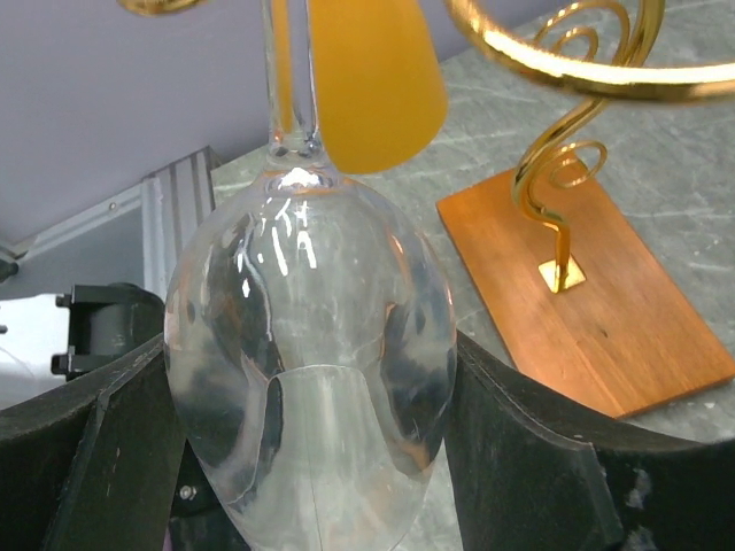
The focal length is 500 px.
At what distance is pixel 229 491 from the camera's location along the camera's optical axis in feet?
0.33

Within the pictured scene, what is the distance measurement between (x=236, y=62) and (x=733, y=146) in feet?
1.50

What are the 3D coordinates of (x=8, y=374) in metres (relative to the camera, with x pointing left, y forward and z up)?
(0.219, 0.289, -0.061)

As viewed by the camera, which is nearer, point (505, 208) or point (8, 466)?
point (8, 466)

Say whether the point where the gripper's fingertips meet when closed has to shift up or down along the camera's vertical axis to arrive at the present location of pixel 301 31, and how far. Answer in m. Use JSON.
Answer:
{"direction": "up", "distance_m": 0.059}

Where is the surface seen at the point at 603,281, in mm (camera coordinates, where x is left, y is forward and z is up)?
(-169, 368, -5)

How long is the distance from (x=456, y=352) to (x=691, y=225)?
351 millimetres

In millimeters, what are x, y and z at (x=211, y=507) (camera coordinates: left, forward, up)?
(124, 388, -185)

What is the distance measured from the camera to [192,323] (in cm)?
9.4

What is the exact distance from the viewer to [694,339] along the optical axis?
0.33 m

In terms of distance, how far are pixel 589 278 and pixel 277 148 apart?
13.02 inches

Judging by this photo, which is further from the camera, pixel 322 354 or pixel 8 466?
pixel 322 354

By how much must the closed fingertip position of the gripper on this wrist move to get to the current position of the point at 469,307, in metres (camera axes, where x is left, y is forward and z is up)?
(-0.096, 0.260, -0.008)

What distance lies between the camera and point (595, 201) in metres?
0.40

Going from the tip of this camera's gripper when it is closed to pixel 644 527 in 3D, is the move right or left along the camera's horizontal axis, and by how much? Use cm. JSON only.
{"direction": "right", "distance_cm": 4.5}

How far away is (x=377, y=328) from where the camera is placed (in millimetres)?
92

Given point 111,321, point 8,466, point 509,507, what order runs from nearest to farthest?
point 8,466 → point 509,507 → point 111,321

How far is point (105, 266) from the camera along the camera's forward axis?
0.55 metres

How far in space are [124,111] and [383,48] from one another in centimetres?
42.1

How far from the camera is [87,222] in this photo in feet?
1.96

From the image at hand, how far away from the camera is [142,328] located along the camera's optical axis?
0.33 meters

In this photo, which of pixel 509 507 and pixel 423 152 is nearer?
pixel 509 507

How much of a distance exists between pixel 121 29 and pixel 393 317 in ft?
1.62

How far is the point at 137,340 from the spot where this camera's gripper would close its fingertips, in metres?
0.23

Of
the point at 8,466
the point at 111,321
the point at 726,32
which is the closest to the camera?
the point at 8,466

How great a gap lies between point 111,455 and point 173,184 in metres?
0.55

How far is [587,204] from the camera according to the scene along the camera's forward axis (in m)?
0.40
